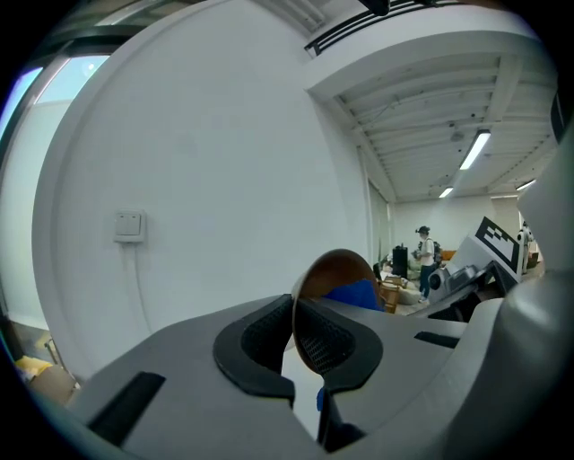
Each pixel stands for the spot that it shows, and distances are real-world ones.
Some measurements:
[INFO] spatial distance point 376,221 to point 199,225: 3.238 metres
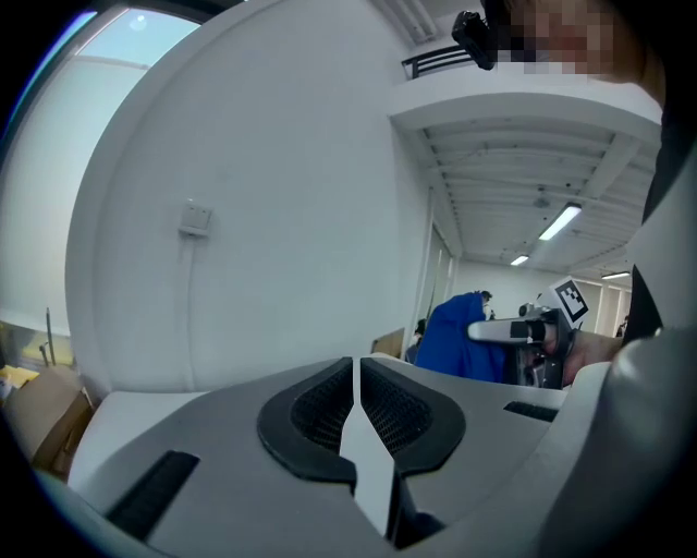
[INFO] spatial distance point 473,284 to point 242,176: 5.876 metres
